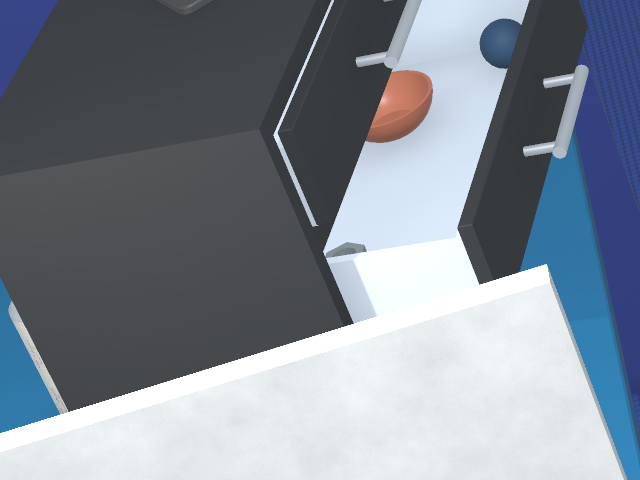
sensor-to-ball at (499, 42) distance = 7.2 ft
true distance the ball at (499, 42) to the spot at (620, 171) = 2.4 ft
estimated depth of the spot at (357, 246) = 6.7 ft
